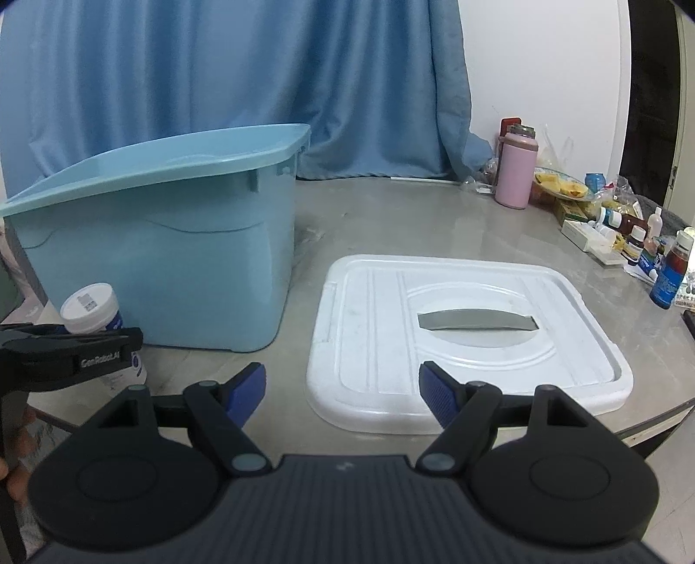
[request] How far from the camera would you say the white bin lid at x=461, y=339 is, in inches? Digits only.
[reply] 11.1
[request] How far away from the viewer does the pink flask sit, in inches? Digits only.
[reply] 23.5
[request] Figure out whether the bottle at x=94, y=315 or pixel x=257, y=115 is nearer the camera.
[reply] bottle at x=94, y=315
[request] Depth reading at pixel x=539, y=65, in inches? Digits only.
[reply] 25.2
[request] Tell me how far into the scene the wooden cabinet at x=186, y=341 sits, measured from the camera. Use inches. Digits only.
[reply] not in frame
